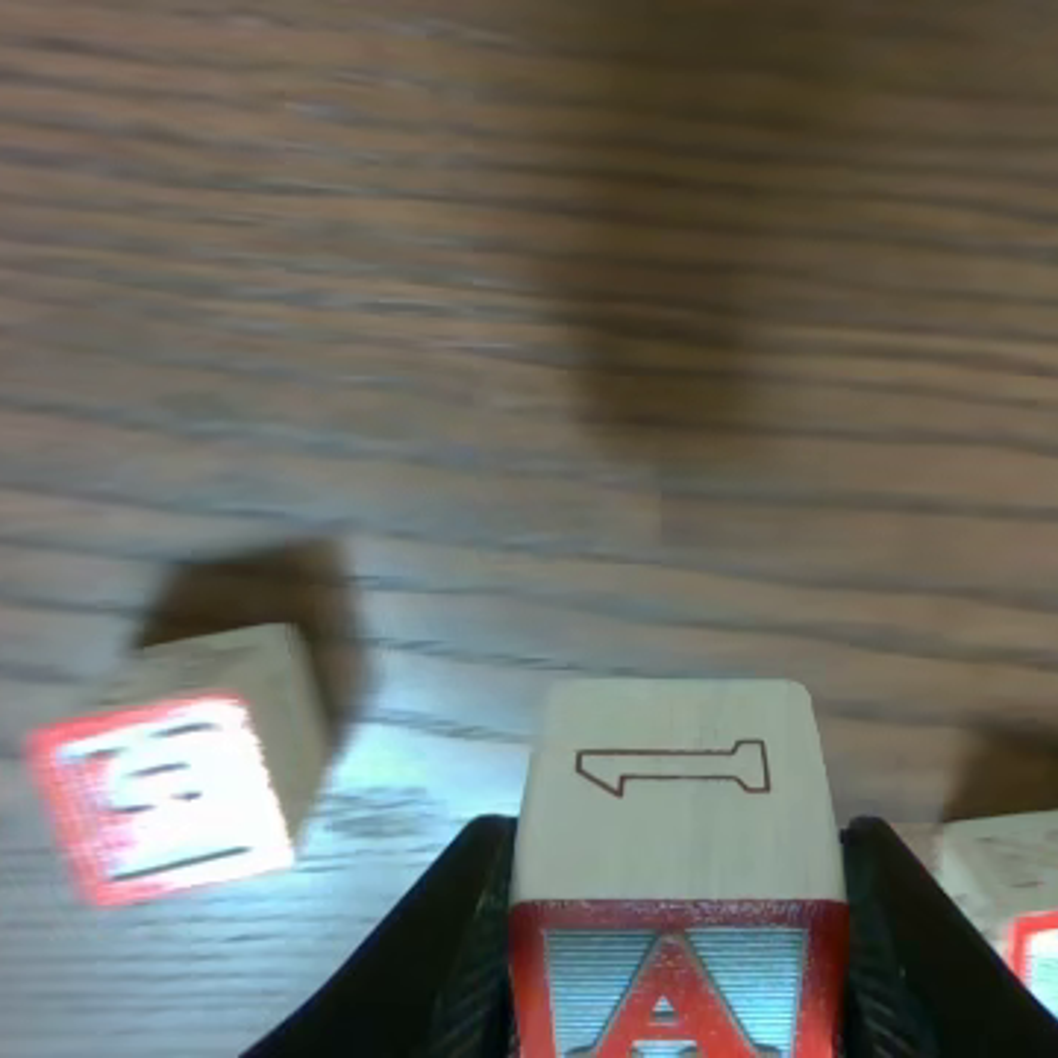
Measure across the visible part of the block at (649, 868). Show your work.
Real size ~ 2.8 cm
Opposite edges: (515, 868), (841, 868)
Apparent size = 841 - 515 = 326 px
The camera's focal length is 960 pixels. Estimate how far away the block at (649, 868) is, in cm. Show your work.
Depth = focal length * real size / apparent size = 960 * 2.8 / 326 = 8.2 cm
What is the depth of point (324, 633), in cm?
16.4
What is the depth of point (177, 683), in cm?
14.0
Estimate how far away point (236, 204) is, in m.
0.147
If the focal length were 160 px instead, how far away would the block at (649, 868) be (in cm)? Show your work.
Depth = focal length * real size / apparent size = 160 * 2.8 / 326 = 1.4 cm
